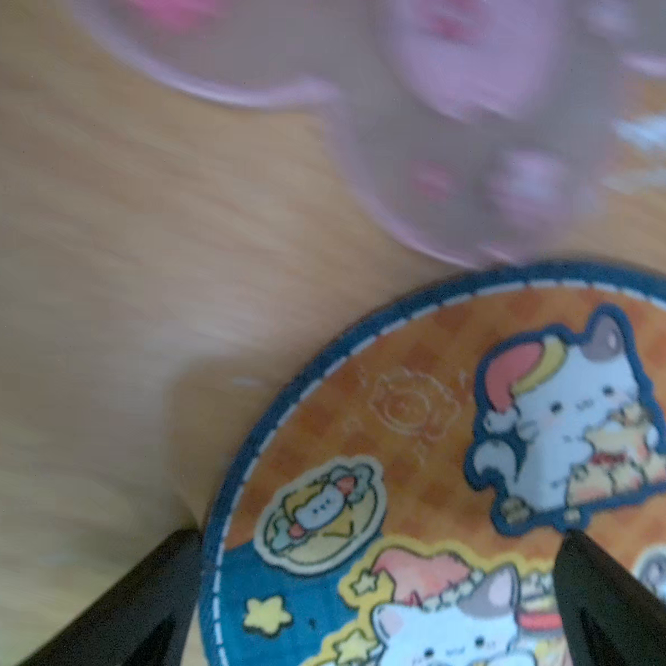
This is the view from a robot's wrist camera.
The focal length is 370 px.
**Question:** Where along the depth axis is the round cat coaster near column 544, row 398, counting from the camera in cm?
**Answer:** 9.4

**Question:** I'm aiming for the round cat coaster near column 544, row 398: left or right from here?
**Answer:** right

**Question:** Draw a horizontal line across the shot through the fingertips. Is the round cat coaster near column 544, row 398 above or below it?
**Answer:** above

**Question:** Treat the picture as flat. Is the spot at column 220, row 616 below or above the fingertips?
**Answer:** below

